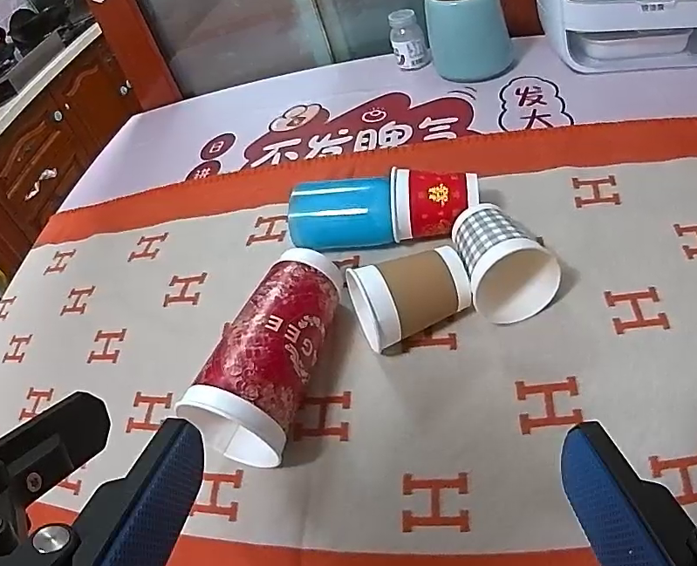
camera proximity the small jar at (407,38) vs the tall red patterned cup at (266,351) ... tall red patterned cup
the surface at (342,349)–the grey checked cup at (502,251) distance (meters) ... 0.160
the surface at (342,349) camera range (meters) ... 0.455
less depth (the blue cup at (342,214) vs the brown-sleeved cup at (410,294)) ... brown-sleeved cup
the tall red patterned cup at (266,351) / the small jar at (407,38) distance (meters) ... 0.555
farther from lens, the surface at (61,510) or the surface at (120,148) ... surface at (120,148)
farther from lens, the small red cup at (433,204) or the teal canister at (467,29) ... teal canister
